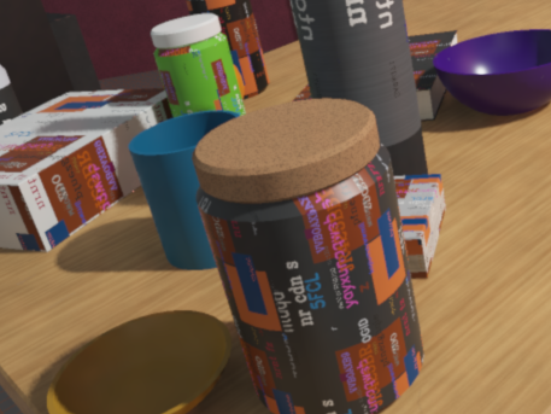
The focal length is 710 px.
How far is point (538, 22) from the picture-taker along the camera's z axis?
843mm

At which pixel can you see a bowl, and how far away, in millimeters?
(140, 374), 386 millimeters

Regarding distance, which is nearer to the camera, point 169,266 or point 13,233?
point 169,266

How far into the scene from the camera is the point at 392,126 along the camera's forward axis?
0.489m

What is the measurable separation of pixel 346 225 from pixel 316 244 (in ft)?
0.046

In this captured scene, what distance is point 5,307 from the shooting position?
1.642ft

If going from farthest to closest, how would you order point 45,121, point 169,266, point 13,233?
point 45,121 → point 13,233 → point 169,266

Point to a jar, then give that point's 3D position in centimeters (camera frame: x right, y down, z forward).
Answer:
[312,257], at (1.5, 2.0, 27.8)

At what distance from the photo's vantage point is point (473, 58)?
25.94 inches

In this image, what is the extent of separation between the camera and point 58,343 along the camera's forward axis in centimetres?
44.2

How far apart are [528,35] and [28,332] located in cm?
49.1

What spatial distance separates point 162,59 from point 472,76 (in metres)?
0.264

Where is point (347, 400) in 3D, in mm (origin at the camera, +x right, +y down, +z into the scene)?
(32, 84, 309)

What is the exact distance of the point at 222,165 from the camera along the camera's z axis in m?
0.279

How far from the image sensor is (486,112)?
1.968ft

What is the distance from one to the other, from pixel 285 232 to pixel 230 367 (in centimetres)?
13.2

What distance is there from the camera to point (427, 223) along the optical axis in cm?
41.4

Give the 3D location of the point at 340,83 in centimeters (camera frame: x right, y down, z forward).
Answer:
(4.4, -8.3, 47.8)
